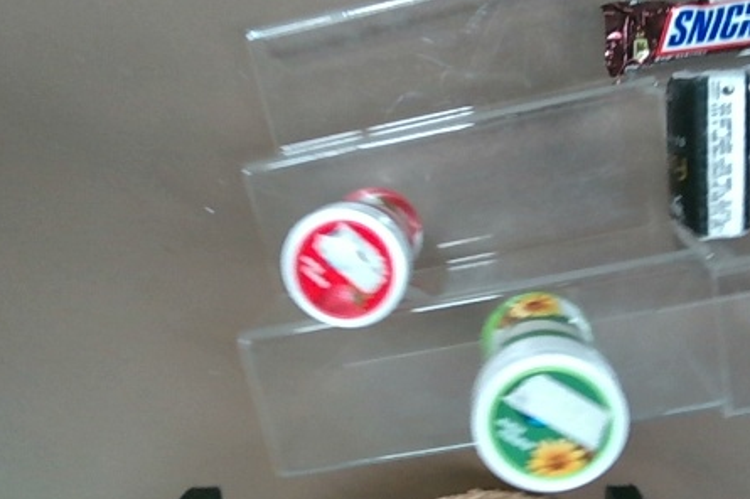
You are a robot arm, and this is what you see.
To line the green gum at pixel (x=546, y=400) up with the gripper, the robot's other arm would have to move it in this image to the left.
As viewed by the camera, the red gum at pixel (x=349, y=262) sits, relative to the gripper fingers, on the left.
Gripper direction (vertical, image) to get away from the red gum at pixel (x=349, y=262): down.
